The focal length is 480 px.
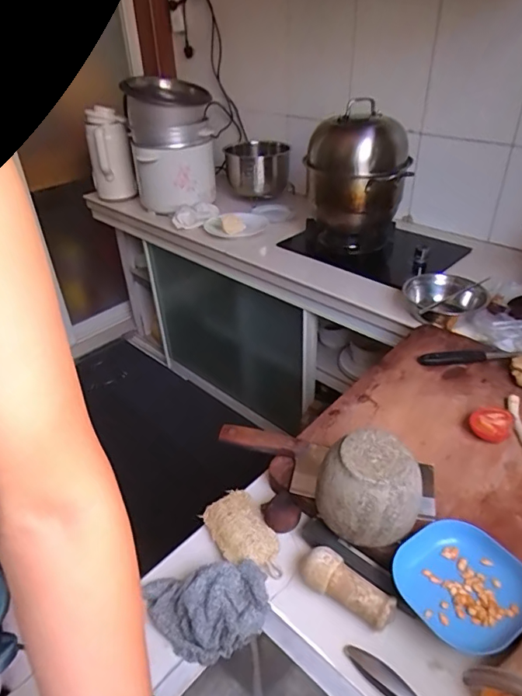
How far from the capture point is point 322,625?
0.527 meters

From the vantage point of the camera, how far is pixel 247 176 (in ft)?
5.479

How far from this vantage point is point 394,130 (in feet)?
4.119

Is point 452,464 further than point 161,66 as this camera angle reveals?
No

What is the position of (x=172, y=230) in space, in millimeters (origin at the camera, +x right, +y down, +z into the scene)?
(-298, -397, 1609)

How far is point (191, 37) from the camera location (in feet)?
6.101

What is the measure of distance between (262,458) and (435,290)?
920 millimetres

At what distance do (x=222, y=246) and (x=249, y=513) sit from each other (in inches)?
39.52

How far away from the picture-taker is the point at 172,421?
190.5cm

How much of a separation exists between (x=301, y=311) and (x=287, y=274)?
0.110m

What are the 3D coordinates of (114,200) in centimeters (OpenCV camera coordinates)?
(-55.7, -56.3, 181.2)

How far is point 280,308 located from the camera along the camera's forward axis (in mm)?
1400

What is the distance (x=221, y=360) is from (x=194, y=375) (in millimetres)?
221

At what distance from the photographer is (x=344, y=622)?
1.744 feet

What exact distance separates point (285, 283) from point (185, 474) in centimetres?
87.7

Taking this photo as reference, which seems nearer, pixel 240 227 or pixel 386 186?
pixel 386 186

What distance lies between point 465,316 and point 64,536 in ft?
2.843

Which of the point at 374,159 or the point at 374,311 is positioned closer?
the point at 374,311

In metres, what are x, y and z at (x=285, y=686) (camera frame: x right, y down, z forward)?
(0.028, 0.389, 0.548)

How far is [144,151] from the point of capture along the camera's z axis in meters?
1.559

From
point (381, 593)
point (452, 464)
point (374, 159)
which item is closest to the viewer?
point (381, 593)

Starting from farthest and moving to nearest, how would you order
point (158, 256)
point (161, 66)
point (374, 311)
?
1. point (161, 66)
2. point (158, 256)
3. point (374, 311)

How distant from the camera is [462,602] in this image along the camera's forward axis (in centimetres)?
50.6
